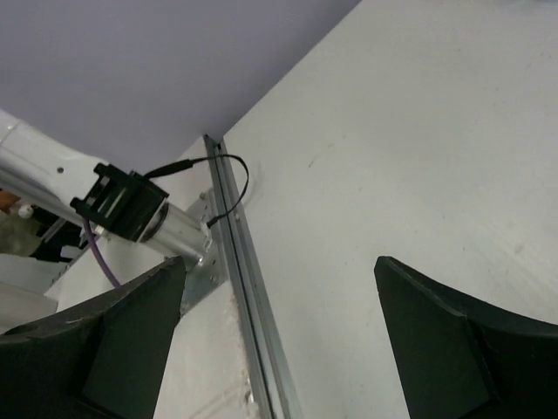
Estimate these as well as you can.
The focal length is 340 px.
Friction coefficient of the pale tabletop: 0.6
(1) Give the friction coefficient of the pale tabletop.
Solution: 0.6
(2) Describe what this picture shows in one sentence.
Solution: A wrist camera looks past two black gripper fingers at a pale, mostly bare surface with a metal rail along it, and a white and silver cylindrical device with a black clamp and cables stands at the left.
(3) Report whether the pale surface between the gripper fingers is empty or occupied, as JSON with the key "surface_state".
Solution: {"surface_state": "empty"}
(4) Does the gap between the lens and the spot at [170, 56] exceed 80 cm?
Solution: no
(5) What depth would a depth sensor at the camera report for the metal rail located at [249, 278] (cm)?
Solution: About 40.1 cm.
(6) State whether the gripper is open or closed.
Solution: It is open.
